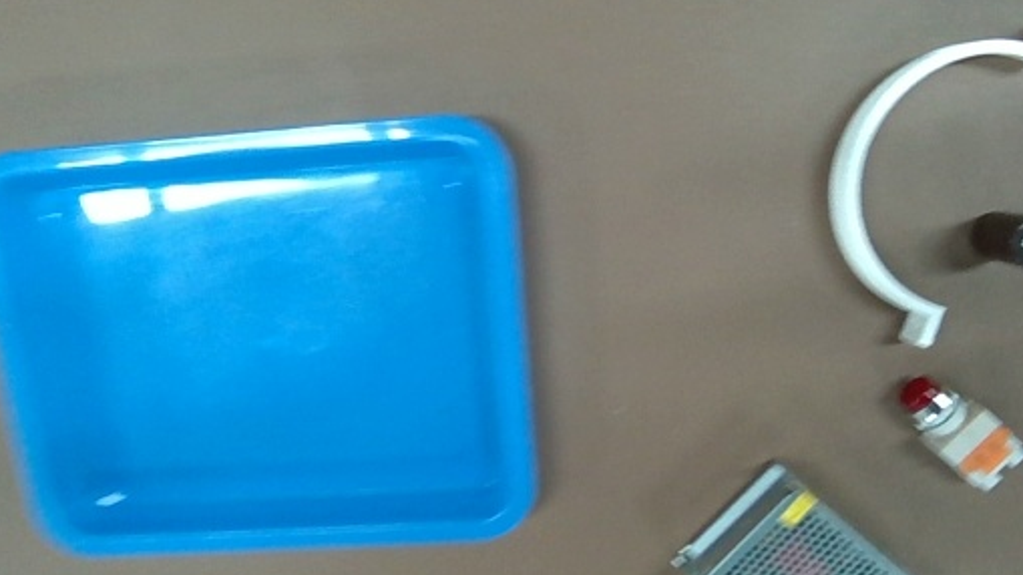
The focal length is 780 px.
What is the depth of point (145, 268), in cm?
49.7
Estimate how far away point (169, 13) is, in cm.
46.3
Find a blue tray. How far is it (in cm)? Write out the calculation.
Location: (256, 334)
Edge pixels: (232, 135), (266, 548)
Span in the image = √((266 - 232)² + (548 - 135)²) = 414 px
Actual span ≈ 26.2 cm
Distance from the camera = focal length × actual span / span in the image = 780 × 26.2 / 414 = 49.4 cm
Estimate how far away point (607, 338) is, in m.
0.498
